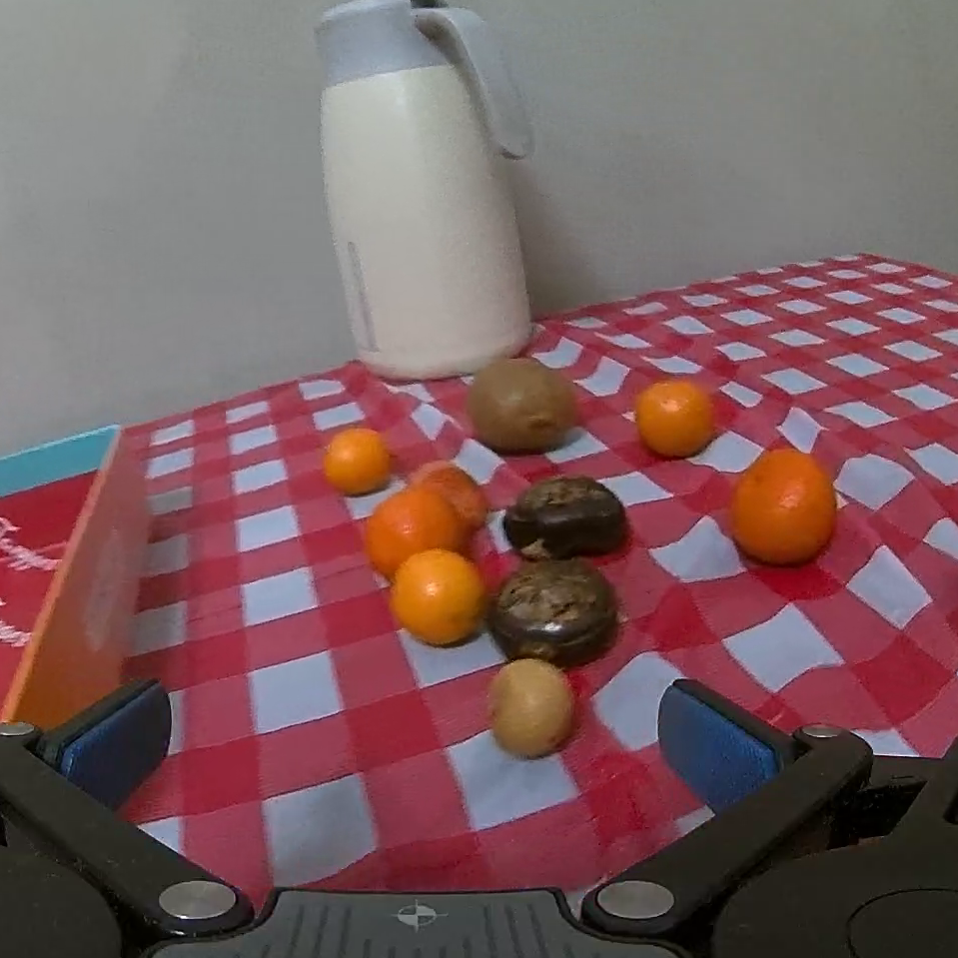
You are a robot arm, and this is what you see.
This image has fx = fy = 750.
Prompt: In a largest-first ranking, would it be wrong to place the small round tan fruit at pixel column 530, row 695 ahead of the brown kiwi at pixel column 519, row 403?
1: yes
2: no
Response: 1

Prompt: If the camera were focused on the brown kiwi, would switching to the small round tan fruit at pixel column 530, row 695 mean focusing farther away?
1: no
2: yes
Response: 1

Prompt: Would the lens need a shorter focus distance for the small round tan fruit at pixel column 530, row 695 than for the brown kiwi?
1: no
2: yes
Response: 2

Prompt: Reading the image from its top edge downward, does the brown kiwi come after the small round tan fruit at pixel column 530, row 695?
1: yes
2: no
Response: 2

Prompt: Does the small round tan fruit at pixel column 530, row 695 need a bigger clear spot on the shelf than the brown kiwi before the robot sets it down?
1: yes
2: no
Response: 2

